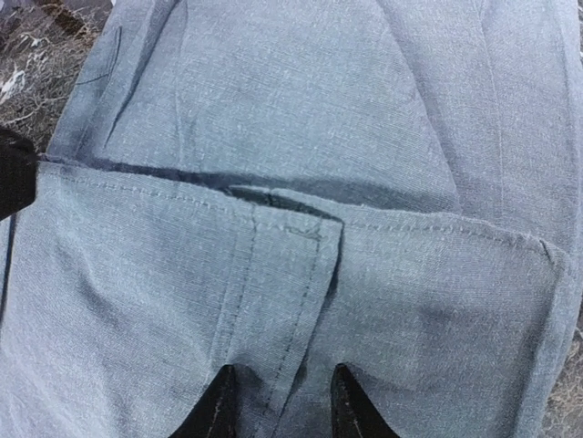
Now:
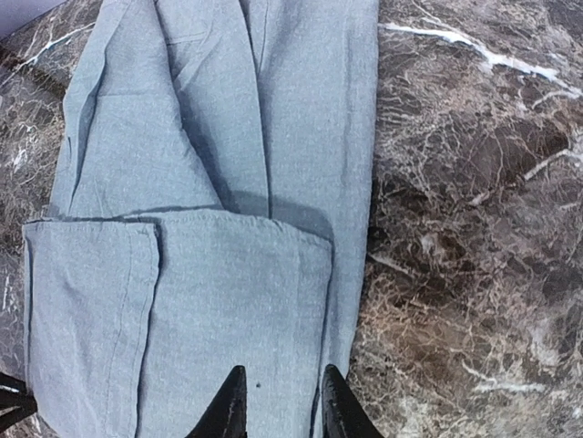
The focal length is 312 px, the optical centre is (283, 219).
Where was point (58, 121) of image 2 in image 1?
[90, 34]
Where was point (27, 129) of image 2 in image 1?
[33, 42]
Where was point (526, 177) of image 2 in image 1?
out of view
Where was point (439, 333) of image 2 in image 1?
out of view
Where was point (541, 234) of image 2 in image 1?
out of view
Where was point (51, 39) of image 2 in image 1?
out of view
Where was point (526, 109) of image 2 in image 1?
out of view
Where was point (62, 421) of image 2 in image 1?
out of view
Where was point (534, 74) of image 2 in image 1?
out of view
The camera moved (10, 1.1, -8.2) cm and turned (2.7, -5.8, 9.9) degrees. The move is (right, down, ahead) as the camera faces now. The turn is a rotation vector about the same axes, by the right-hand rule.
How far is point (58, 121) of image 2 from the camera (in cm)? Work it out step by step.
In image 1: (90, 34)
Lens distortion: too large to triangulate
Depth ≈ 23.7 cm
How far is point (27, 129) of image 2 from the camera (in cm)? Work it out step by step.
In image 1: (33, 42)
Lens distortion: too large to triangulate
Depth ≈ 25.4 cm
